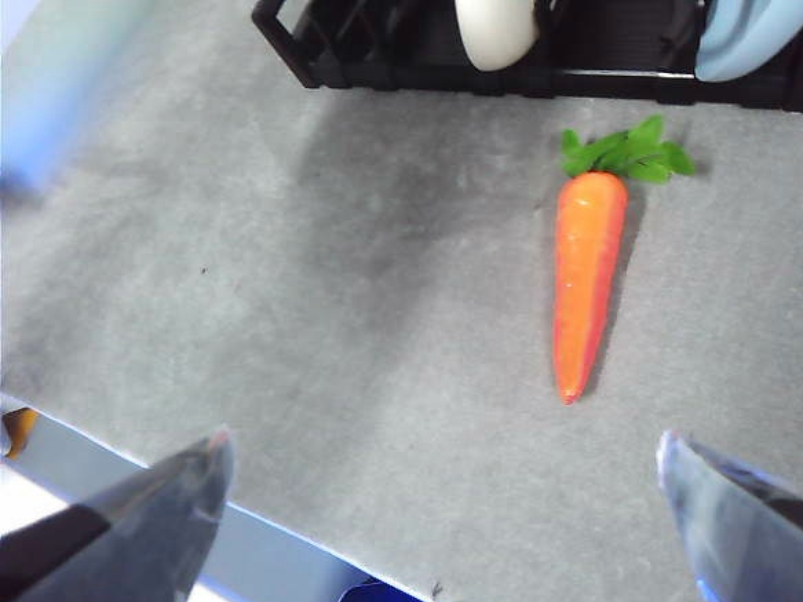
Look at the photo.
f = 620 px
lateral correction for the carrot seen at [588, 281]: Right 0.081m
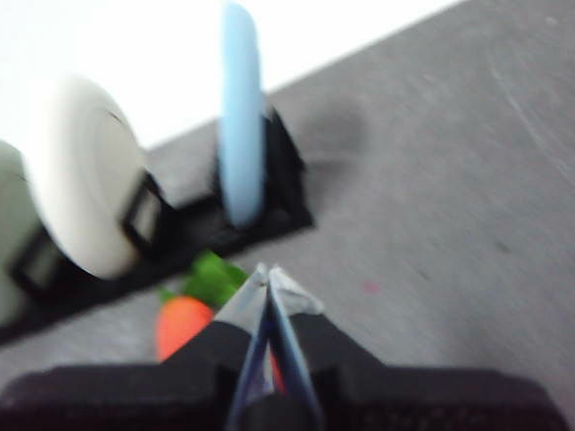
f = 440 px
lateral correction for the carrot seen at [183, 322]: Left 0.062m
